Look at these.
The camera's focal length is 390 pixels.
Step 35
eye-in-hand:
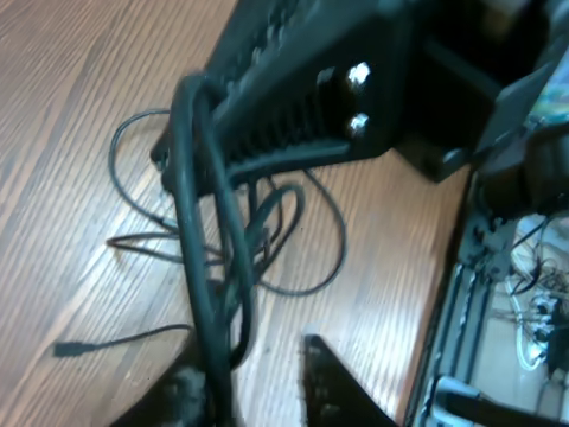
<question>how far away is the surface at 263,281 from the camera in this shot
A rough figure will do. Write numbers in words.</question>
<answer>Forty-two centimetres</answer>
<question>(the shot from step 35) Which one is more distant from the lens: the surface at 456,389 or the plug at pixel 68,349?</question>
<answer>The surface at 456,389</answer>
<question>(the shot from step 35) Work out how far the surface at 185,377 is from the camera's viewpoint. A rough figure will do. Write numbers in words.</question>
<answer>Seven centimetres</answer>
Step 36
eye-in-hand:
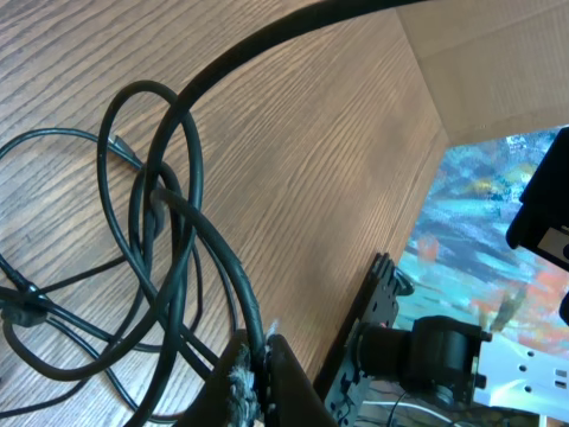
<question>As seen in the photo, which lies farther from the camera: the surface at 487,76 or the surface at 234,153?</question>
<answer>The surface at 487,76</answer>
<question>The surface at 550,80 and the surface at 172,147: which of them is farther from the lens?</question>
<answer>The surface at 550,80</answer>
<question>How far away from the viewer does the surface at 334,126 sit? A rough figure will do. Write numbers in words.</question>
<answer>Fifty-six centimetres</answer>
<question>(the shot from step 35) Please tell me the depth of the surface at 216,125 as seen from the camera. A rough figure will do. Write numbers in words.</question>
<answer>Eleven centimetres</answer>
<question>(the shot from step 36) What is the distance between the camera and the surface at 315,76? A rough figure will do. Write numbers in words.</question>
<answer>Fifty-four centimetres</answer>
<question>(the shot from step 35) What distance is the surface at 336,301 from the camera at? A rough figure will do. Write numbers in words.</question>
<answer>Forty-three centimetres</answer>
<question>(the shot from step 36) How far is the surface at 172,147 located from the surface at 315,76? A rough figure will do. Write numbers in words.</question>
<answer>Twenty-seven centimetres</answer>
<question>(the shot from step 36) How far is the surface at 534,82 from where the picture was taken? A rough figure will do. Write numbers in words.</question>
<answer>Seventy-three centimetres</answer>
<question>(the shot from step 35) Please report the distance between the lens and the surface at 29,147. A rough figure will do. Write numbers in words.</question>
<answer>Thirty-eight centimetres</answer>
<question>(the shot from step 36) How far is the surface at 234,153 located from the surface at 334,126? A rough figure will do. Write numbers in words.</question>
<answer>Twenty centimetres</answer>
